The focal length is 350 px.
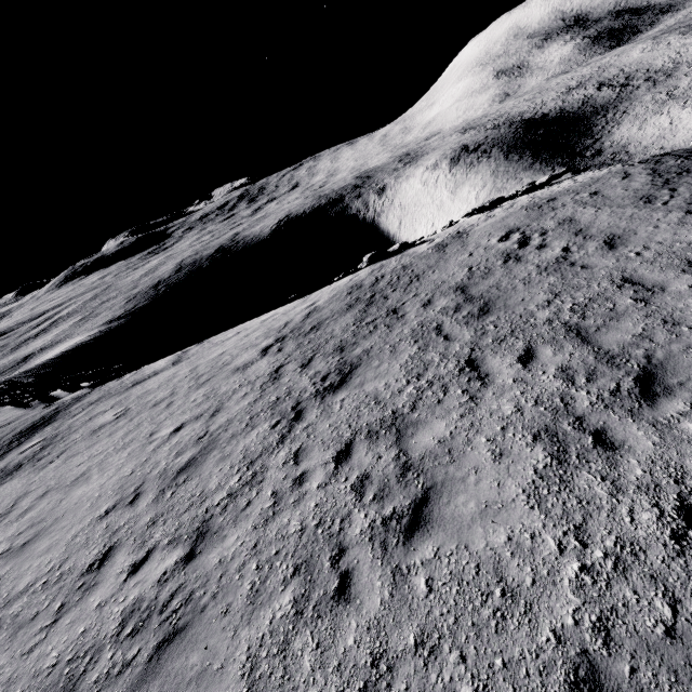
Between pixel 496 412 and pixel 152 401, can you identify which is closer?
pixel 496 412

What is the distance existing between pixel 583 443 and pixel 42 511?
12.2 meters

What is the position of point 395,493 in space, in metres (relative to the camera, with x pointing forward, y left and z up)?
(5.46, -0.78, -2.33)

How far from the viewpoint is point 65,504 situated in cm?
880

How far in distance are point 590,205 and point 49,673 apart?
58.7 feet

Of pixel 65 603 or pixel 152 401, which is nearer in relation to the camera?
pixel 65 603

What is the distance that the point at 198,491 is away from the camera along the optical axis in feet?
23.9

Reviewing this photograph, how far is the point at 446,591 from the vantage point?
4.09 metres

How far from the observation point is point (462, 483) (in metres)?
5.17

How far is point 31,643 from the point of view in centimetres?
566

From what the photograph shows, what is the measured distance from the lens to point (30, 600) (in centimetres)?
647

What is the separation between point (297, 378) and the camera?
9.71 meters

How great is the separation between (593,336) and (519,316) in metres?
1.73

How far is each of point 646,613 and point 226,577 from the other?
17.2 feet

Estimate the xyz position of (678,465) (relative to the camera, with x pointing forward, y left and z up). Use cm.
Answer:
(429, -412, -148)

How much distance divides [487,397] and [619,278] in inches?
186

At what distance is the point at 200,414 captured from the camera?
398 inches

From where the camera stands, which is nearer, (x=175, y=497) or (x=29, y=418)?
(x=175, y=497)

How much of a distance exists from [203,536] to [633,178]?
18.4 m

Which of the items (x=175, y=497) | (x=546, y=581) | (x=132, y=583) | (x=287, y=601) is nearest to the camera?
(x=546, y=581)

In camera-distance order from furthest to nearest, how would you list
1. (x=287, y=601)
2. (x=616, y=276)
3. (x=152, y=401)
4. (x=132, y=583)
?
(x=152, y=401), (x=616, y=276), (x=132, y=583), (x=287, y=601)

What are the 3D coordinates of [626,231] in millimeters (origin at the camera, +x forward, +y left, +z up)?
(9703, -7869, 3199)

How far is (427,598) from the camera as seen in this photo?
4105 mm
